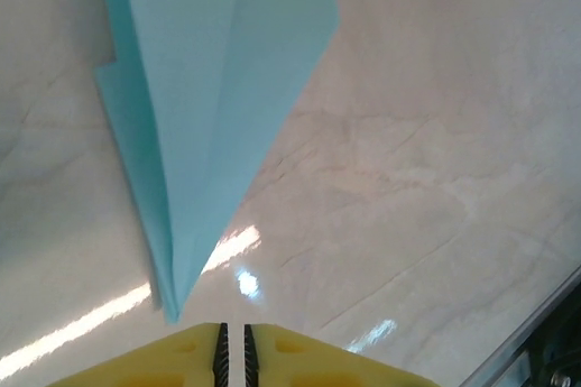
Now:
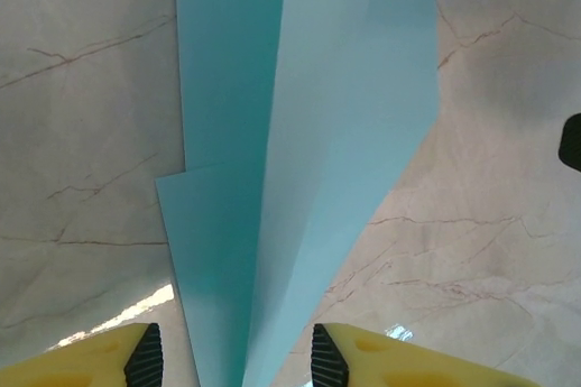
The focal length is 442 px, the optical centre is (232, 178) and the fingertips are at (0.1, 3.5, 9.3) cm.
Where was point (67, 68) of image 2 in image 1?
out of view
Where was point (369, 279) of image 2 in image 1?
[297, 165]
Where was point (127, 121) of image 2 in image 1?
[68, 29]
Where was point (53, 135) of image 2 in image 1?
[10, 40]
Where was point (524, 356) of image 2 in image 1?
[461, 241]
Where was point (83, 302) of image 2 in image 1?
[50, 171]
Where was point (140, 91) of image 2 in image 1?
[76, 5]
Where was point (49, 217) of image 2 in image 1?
[14, 103]
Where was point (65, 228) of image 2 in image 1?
[28, 112]
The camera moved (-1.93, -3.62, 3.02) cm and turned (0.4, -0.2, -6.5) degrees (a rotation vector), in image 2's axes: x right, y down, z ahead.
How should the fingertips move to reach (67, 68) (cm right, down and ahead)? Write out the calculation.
Match in image 1: out of view, so can't triangulate
Estimated depth ≈ 9.4 cm
Right of the camera = (x - centre x) · depth / focal length = (67 - 232) · 9.4 / 442 = -3.5 cm
Down from the camera = (y - centre y) · depth / focal length = (68 - 178) · 9.4 / 442 = -2.3 cm
From the fingertips = (right, down, depth) - fingertips = (-3.5, -2.3, 9.4) - (0.1, 3.5, 9.3) = (-3.6, -5.8, 0.1) cm
Would closing now pinch that exact spot? no
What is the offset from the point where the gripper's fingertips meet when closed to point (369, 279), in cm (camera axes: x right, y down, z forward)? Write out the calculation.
Match in image 1: (297, 165)
Lens distortion: small
Corrected for the turn = (297, 165) rotated by (-0.4, 0.2, 6.5) degrees = (299, 176)
Shift in y = 176 - 279 = -103 px
Pixels from centre = 176 - 178 = -2 px
Depth = (focal length · move down - pixels from centre · move ahead) / shift = (442 · (-3.62) - (-2) · 3.02) / (-103) = (-1600.04 - (-6.04)) / (-103) = -1594 / (-103) = 15.5 cm
Right of the camera = (x - centre x) · depth / focal length = (369 - 232) · 15.5 / 442 = 4.8 cm
Down from the camera = (y - centre y) · depth / focal length = (279 - 178) · 15.5 / 442 = 3.5 cm
From the fingertips = (right, down, depth) - fingertips = (4.8, 3.5, 15.5) - (0.1, 3.5, 9.3) = (4.7, 0.0, 6.2) cm
Would closing now pinch that exact spot? no
